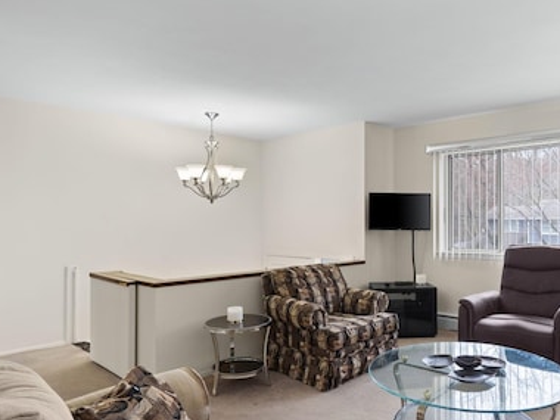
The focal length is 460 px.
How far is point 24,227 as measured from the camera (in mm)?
4749

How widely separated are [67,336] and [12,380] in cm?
400

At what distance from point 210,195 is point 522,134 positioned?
3.64 meters

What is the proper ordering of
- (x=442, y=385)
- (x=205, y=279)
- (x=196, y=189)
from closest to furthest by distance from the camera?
1. (x=442, y=385)
2. (x=205, y=279)
3. (x=196, y=189)

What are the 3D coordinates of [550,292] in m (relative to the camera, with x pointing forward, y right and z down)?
(3.58, 2.32, 0.71)

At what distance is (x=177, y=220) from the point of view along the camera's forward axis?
5.77m

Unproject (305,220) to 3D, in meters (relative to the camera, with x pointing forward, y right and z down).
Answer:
(5.87, 0.35, 0.14)

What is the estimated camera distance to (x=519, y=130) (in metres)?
4.36

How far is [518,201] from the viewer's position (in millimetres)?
4367

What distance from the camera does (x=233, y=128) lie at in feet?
19.2

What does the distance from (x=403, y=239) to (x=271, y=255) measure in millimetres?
1895

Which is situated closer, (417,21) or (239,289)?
(417,21)

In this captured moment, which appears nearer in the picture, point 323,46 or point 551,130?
point 323,46

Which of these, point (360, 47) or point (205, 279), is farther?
point (205, 279)

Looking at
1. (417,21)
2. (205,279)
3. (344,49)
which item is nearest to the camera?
(417,21)

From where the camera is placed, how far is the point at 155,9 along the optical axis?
2744 mm

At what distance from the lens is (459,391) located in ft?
6.90

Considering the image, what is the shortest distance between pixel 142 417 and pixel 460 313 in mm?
2976

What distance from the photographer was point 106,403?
4.38ft

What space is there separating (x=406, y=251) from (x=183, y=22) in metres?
3.59

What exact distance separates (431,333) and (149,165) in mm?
3675

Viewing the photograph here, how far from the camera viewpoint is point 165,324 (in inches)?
139

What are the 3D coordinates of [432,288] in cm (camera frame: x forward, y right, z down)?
(460, 162, 83)
